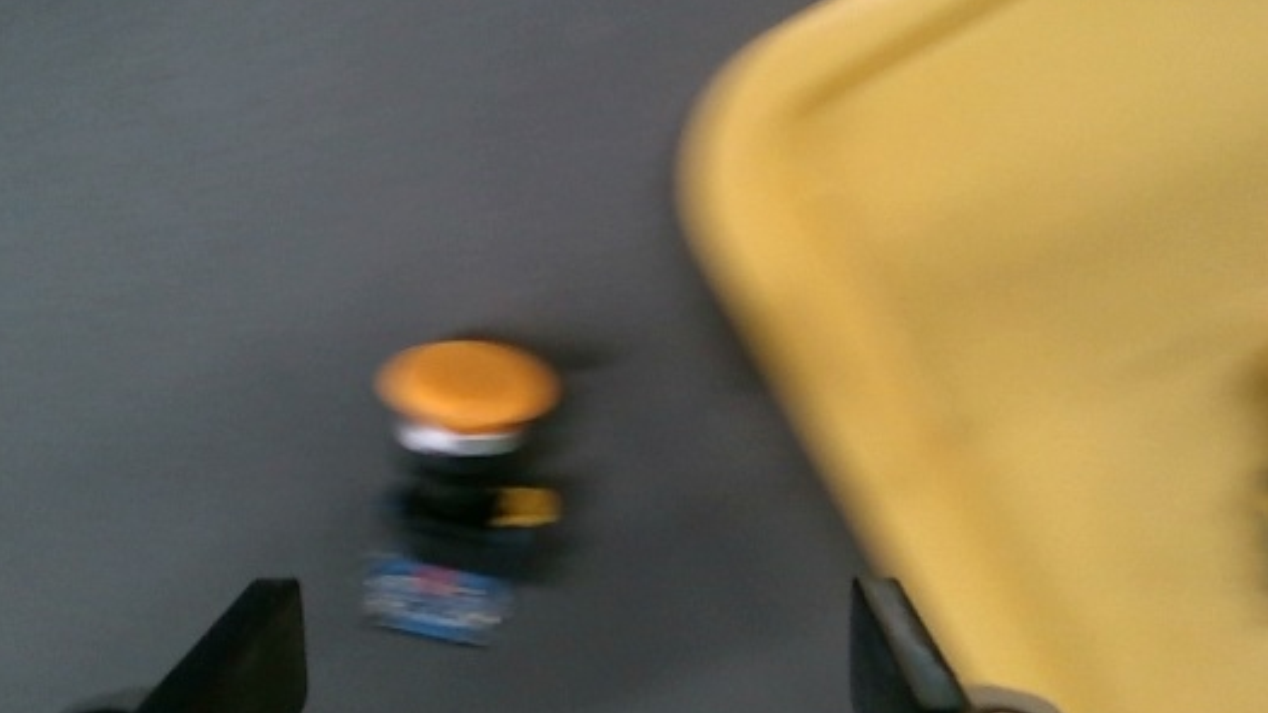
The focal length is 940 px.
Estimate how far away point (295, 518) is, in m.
0.273
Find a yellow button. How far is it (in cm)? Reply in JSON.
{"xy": [472, 387], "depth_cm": 23.6}
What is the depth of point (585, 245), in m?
0.245
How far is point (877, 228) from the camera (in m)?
0.237
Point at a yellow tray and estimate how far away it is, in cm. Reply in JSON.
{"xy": [1018, 199], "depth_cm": 23.3}
